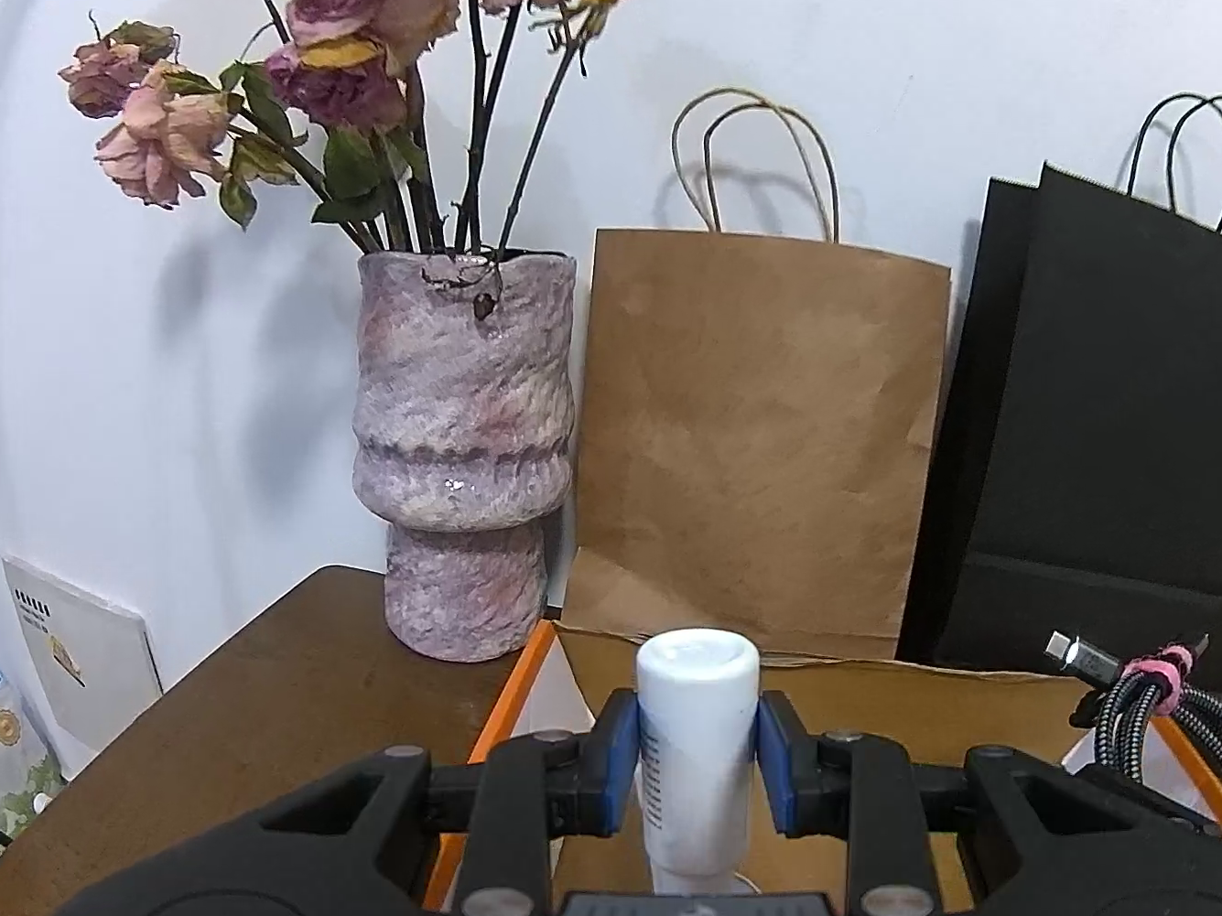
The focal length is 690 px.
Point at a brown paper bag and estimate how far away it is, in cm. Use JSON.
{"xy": [758, 439], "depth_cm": 36.9}
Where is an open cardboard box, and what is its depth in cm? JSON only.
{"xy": [887, 687], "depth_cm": 33.4}
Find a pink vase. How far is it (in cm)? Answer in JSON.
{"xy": [466, 468], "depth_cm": 34.1}
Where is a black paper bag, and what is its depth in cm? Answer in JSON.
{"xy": [1152, 432], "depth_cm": 29.4}
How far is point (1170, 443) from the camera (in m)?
0.29
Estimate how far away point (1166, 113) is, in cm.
30.9
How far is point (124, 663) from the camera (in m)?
0.63
